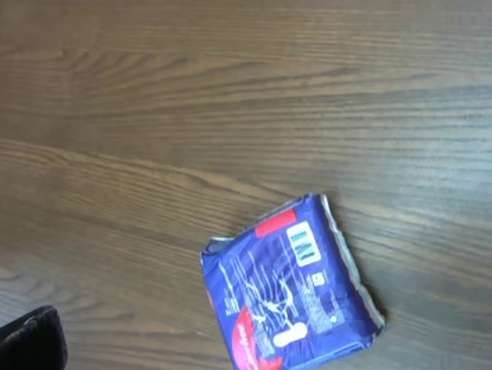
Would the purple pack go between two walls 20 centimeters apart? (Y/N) Y
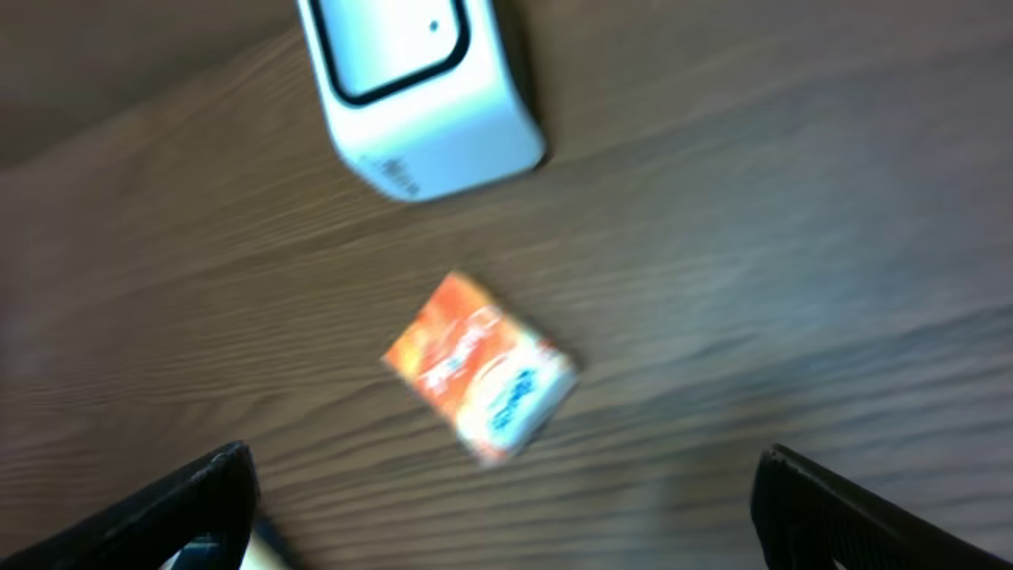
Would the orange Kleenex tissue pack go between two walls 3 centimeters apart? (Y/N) N
